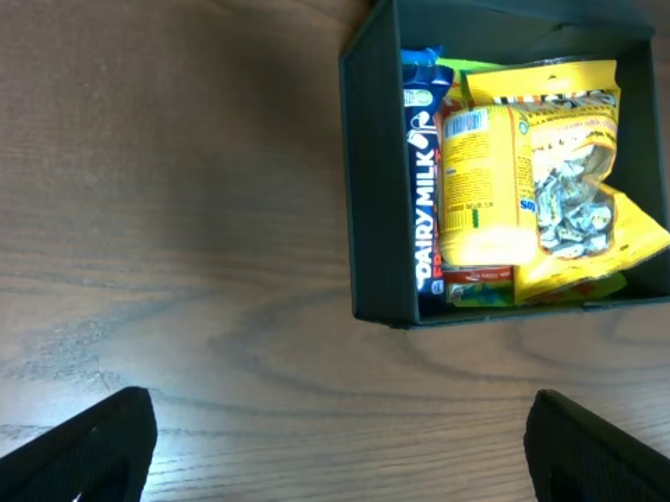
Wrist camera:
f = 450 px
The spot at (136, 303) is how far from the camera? 264 mm or so.
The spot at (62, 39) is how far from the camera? 262 mm or so.
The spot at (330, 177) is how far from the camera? 308 mm or so.
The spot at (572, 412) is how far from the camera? 80 mm or so.
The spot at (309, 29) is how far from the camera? 311 mm or so.
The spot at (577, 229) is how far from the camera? 294 mm or so.
